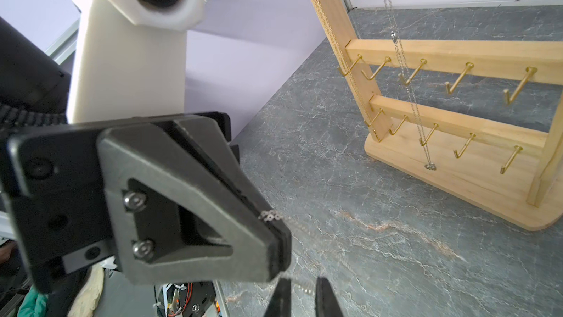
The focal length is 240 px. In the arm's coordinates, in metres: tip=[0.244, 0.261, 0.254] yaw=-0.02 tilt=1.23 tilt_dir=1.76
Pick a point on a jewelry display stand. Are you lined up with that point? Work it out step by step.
Jewelry display stand: at (463, 57)
Where the gripper would land if it went straight down: (301, 294)
Gap right in the picture ≈ 0.118 m
Gap up in the picture ≈ 0.164 m
Picture right, in the arm's axes = (cos(yaw), sin(yaw)) = (cos(-0.02), sin(-0.02)) = (1.000, -0.020)
Picture up, in the arm's axes = (-sin(yaw), cos(yaw)) = (0.020, 1.000)
Move = gap right × picture right + gap up × picture up = 0.118 × (1.000, -0.020) + 0.164 × (0.020, 1.000) = (0.121, 0.162) m
Target = tip + move = (0.244, 0.261) + (0.121, 0.162) = (0.365, 0.423) m
Distance to move = √(0.121² + 0.162²) = 0.202 m
Lined up (within 0.02 m)? 0.202 ≥ 0.02, so no
